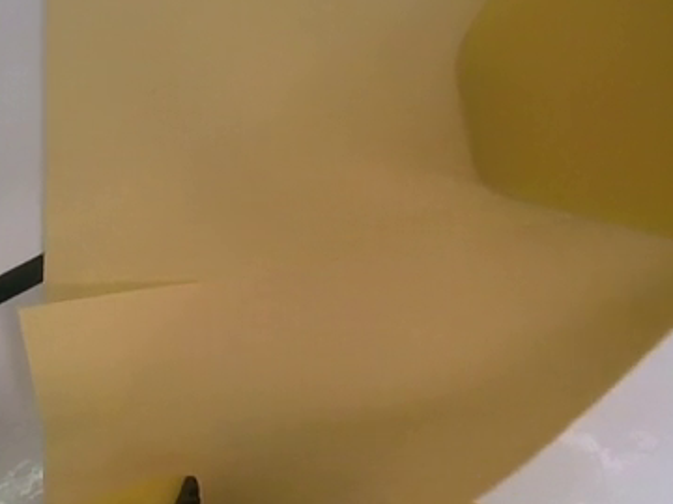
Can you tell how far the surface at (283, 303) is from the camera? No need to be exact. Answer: 11 cm
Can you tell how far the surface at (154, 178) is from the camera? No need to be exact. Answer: 11 cm
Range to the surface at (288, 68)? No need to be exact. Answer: 12 cm
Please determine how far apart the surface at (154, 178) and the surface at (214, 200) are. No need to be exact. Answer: 1 cm
